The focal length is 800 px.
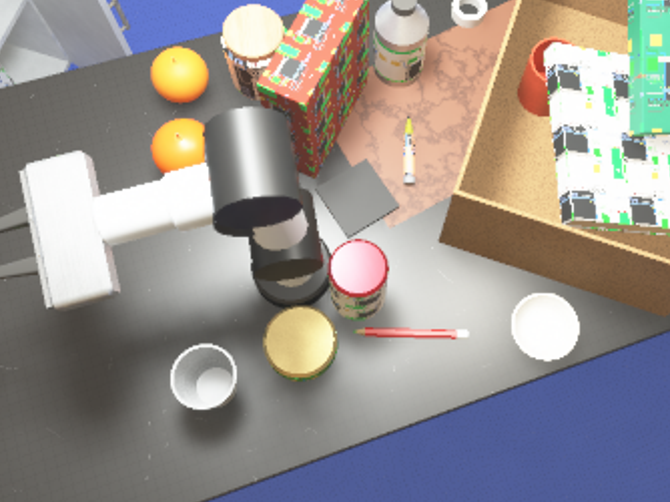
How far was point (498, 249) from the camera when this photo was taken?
0.952 meters

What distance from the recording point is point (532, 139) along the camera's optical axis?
103.8cm

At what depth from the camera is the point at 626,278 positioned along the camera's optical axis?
889mm

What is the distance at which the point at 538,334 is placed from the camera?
3.146 feet

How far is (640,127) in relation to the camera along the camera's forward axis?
0.892 metres

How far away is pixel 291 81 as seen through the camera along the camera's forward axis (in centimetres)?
84.8

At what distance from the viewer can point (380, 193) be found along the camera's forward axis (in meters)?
1.016

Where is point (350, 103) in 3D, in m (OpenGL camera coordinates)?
(0.021, 0.191, -1.030)

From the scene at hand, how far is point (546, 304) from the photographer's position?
37.88 inches

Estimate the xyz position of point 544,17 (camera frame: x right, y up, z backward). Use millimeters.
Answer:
(296, 331, -1093)

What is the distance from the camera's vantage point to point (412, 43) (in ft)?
3.172

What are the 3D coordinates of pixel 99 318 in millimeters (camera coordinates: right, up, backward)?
(-274, -78, -986)
